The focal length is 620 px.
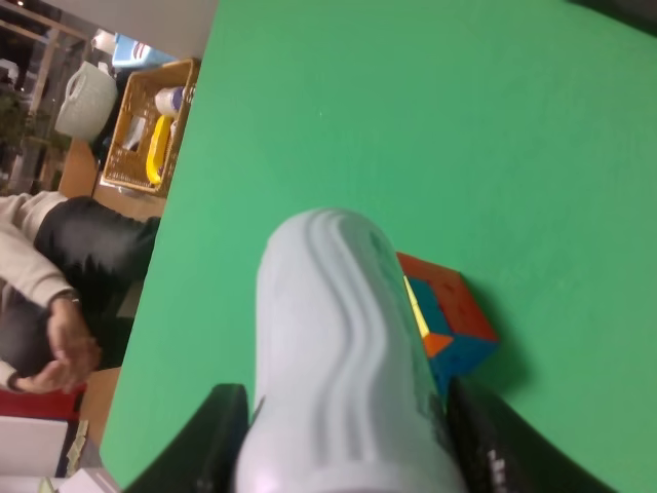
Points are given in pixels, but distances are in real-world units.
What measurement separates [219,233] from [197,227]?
2.13 inches

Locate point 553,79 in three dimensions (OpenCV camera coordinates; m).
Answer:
(0.126, -0.095, 0.345)

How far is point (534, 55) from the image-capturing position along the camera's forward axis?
361 mm

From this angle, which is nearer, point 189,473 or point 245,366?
point 189,473

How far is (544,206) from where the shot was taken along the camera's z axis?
1.084 ft

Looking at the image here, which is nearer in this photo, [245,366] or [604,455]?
[604,455]

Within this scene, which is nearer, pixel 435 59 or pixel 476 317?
pixel 476 317

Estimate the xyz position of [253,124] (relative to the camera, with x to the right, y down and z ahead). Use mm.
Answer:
(-74, -128, 628)

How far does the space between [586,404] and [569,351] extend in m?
0.025

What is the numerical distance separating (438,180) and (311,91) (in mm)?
203

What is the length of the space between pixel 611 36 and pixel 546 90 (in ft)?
0.133

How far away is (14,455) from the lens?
2.679 metres

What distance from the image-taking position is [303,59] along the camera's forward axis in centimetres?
58.2

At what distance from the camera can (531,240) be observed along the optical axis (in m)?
0.332

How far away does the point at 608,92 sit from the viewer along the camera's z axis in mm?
316

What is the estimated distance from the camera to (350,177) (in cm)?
47.7

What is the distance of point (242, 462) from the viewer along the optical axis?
0.091 metres
